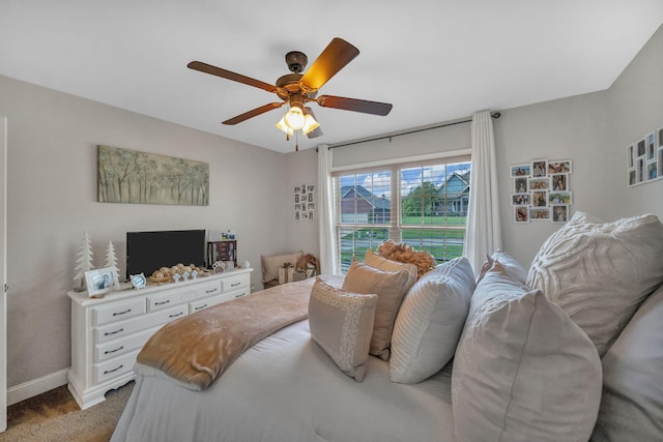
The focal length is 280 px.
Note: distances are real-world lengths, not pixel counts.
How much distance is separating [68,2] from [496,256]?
281 cm

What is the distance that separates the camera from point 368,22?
5.10 feet

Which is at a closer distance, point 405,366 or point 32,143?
point 405,366

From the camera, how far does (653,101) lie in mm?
1686

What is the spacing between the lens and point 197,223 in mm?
3328

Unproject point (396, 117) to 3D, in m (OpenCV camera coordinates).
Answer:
(0.70, -1.13, 2.99)

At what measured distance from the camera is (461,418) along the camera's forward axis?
79 centimetres

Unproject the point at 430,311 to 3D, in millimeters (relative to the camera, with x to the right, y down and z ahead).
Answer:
(369, 337, 1027)

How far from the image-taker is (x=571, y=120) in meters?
2.52

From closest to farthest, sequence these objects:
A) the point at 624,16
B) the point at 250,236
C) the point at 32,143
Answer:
the point at 624,16
the point at 32,143
the point at 250,236

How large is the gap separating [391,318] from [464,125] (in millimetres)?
2574

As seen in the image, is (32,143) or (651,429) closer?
(651,429)

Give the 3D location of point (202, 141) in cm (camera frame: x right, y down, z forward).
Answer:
(-159, -98, 339)

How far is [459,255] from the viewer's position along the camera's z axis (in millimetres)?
3211

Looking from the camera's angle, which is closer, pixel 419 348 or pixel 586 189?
pixel 419 348

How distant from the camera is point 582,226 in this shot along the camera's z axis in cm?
105

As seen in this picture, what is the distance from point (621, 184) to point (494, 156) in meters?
0.96

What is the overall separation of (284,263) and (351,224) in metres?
1.14

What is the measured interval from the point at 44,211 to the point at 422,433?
10.2ft

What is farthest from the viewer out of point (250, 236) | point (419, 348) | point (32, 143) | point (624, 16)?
point (250, 236)

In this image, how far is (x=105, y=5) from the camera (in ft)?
4.66

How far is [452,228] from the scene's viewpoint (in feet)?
10.6

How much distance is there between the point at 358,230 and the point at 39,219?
10.7ft
